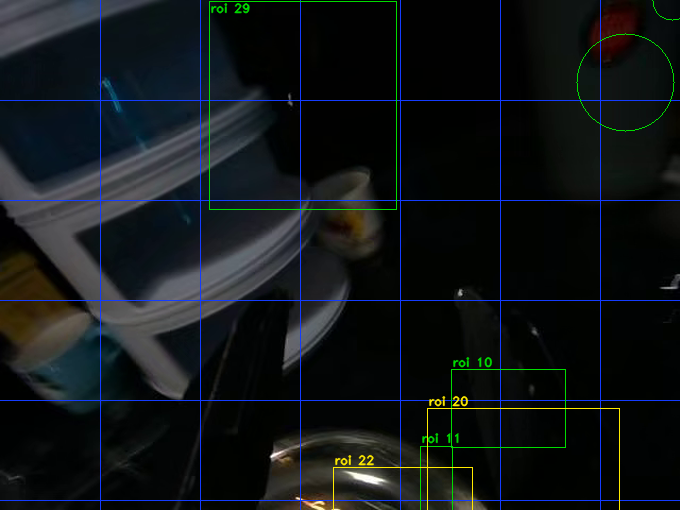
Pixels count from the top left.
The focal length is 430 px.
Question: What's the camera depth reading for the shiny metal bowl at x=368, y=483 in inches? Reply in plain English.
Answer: About 8.8 inches from the camera.

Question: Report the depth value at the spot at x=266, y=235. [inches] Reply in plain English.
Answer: It's 15.3 inches away.

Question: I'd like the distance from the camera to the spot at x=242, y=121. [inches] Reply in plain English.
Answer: That's 13.5 inches.

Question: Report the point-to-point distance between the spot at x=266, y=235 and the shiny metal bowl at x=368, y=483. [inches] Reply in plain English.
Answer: Just about 9.0 inches.

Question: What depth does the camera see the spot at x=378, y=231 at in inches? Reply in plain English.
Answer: Close to 20.1 inches.

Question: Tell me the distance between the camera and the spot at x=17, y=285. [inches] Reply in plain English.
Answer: The depth is 19.0 inches.

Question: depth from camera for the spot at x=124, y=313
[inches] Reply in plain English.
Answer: Around 14.2 inches.

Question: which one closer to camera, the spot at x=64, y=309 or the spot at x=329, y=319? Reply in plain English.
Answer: The spot at x=329, y=319 is nearer the lens.

